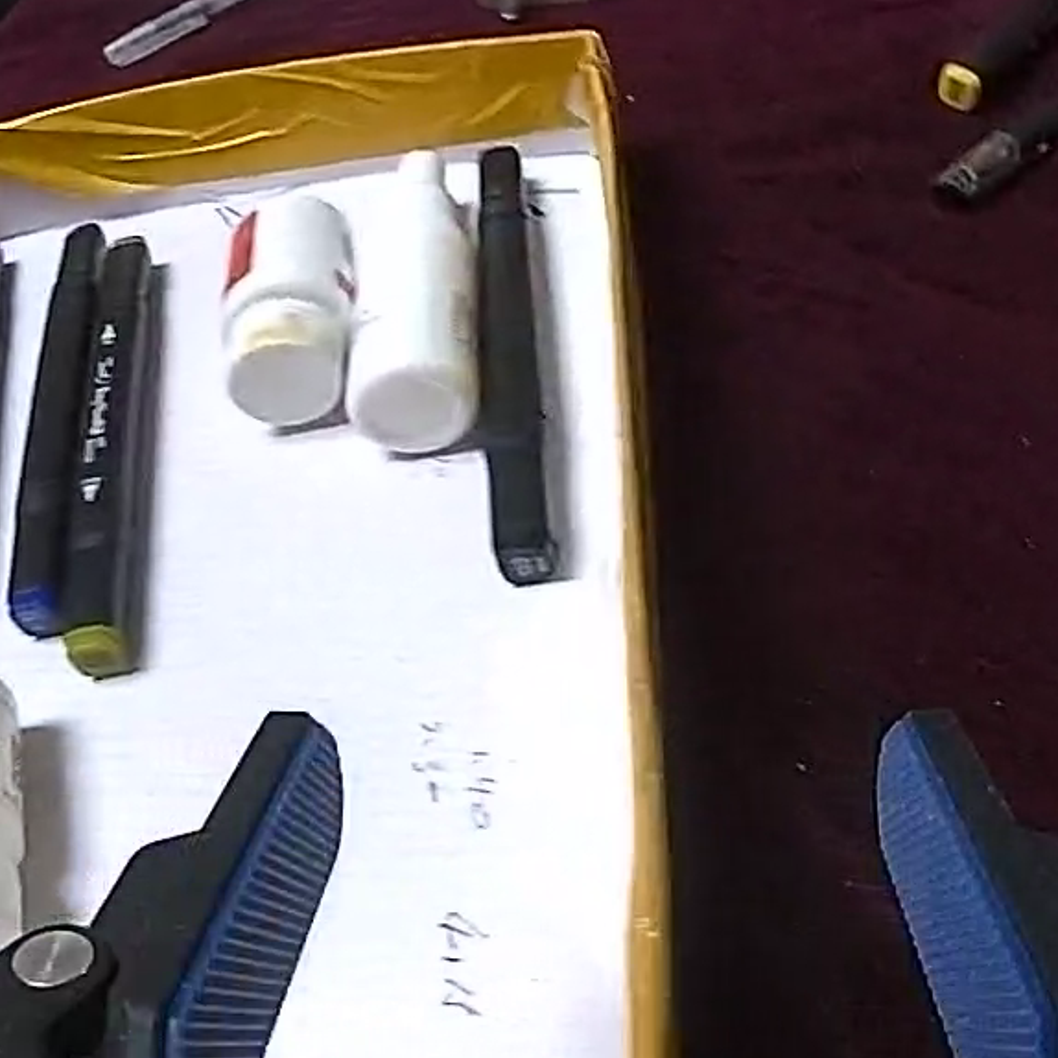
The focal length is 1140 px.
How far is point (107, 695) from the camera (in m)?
0.229
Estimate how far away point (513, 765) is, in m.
0.213
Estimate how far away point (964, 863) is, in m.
0.088
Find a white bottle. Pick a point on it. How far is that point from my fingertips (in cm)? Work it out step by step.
Where the fingertips would meet: pixel (607, 740), depth ≈ 13.1 cm
White bottle: pixel (411, 384), depth ≈ 25.2 cm
Ahead = object depth − fingertip depth = 25.2 − 13.1 = 12.1 cm
Right of the fingertips ≈ -4.4 cm
Down from the fingertips ≈ -4.8 cm
Distance = √(ahead² + right² + down²) = √(12.1² + (-4.4)² + (-4.8)²) = 13.7 cm
